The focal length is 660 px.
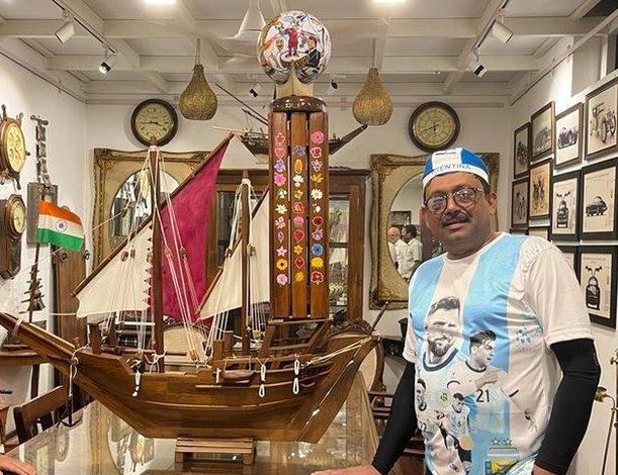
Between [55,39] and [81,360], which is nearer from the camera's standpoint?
[81,360]

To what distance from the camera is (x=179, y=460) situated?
165cm

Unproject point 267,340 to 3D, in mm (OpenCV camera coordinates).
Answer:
(-107, 265, 1690)

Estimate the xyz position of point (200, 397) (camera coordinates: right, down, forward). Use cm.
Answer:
(-27, 40, 164)

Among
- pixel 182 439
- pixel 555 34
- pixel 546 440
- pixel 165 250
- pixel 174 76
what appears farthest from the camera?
pixel 174 76

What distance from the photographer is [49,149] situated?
15.6ft

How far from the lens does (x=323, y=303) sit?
1778mm

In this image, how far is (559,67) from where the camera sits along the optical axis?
14.2ft

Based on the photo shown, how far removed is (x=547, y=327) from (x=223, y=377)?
76 cm

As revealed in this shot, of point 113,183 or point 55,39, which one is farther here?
point 113,183

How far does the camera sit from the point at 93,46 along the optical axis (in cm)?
454

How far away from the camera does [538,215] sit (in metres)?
4.55

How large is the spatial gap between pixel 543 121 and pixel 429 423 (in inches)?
137

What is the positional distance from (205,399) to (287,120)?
76 cm

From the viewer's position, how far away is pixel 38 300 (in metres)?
4.36

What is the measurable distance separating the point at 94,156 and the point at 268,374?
428 centimetres

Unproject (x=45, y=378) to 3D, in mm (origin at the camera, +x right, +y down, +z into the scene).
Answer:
(-1958, 1047, 4737)

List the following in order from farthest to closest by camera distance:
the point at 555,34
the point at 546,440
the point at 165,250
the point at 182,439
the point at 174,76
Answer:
1. the point at 174,76
2. the point at 555,34
3. the point at 165,250
4. the point at 182,439
5. the point at 546,440

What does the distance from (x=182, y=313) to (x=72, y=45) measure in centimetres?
294

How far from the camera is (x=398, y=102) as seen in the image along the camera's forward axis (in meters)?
5.47

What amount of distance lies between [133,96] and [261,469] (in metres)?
4.45

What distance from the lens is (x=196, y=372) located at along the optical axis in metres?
1.66

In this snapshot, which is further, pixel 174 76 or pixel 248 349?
pixel 174 76
